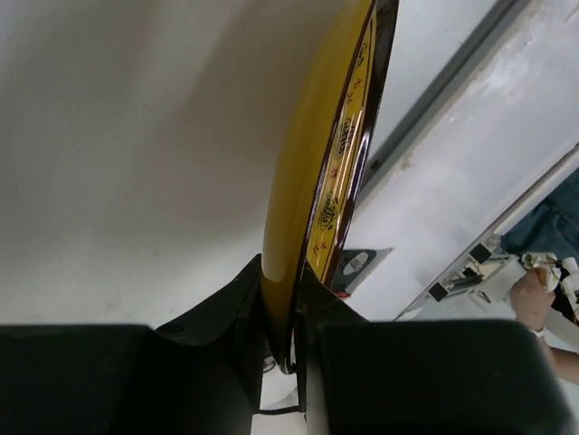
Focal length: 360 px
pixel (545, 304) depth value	967 millimetres
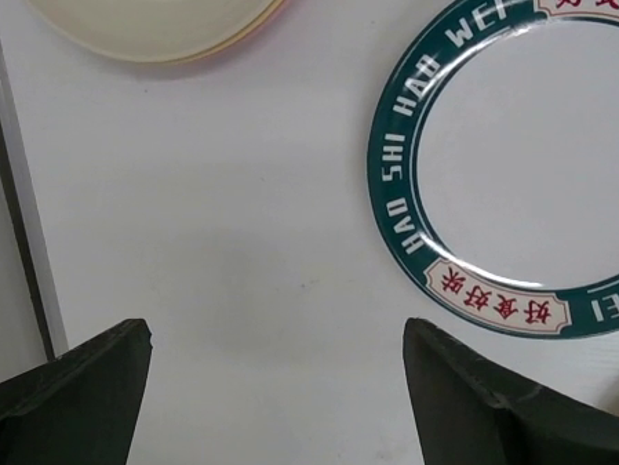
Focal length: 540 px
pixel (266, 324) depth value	354 millimetres
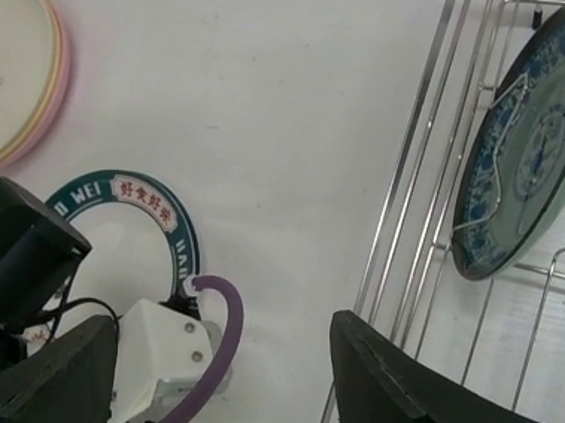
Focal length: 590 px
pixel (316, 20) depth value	473 millimetres
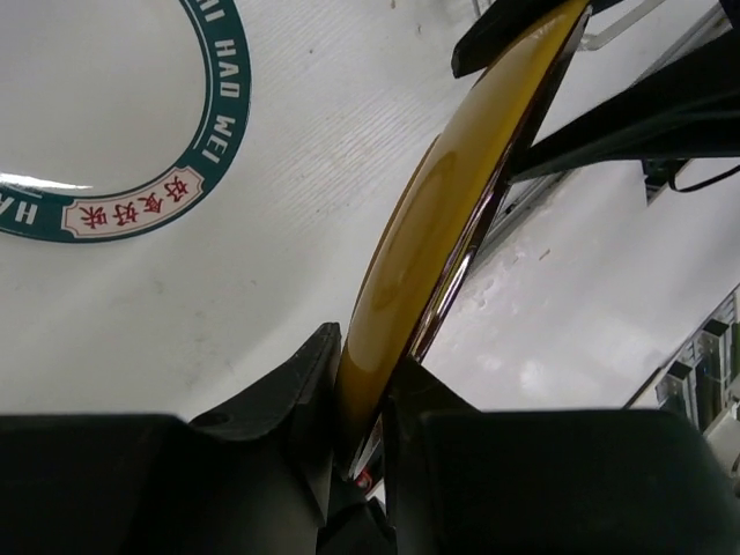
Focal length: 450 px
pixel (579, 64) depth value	425 millimetres
